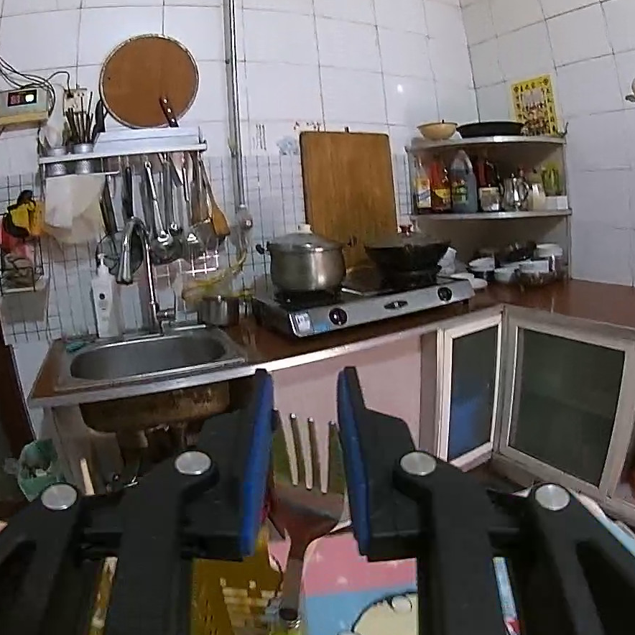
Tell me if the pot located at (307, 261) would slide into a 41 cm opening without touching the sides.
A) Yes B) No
A) Yes
